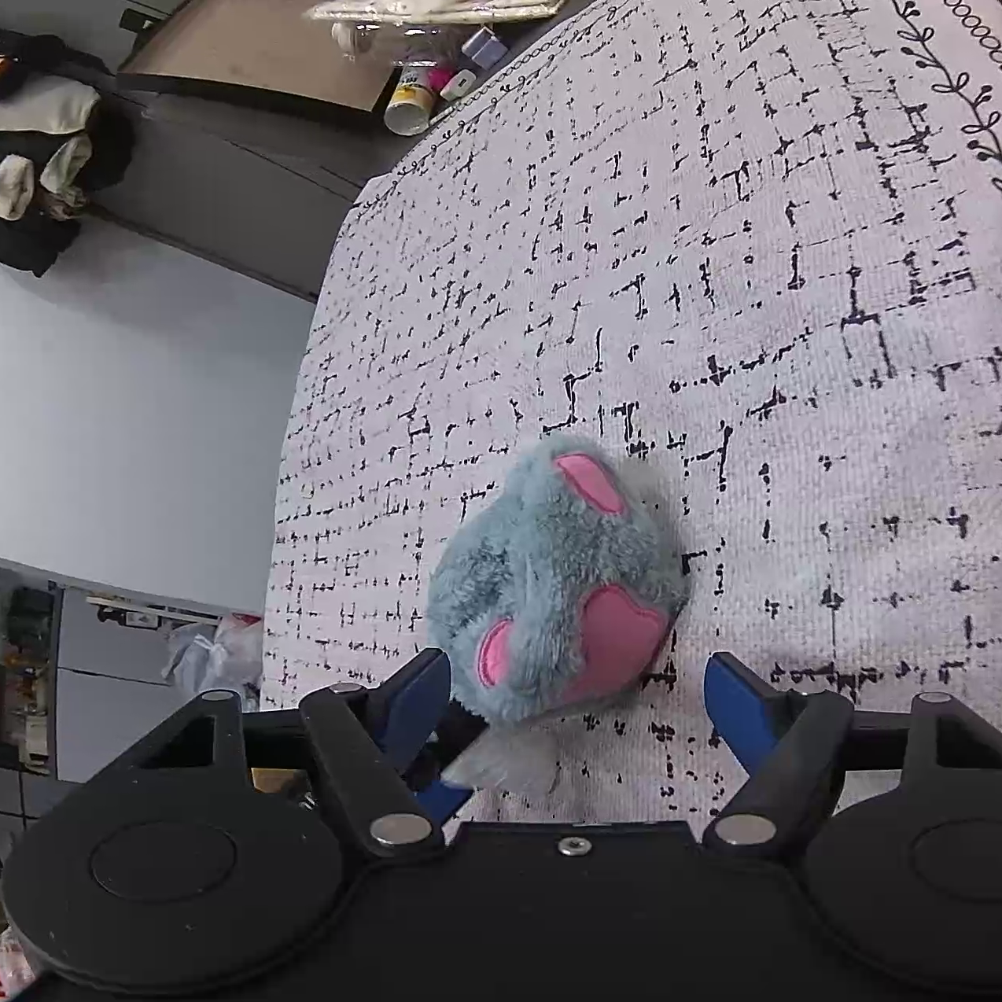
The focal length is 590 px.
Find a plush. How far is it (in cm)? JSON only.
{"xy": [559, 591], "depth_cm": 16.7}
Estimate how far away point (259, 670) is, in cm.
130.6
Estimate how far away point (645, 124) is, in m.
0.274
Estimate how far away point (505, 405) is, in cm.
30.1
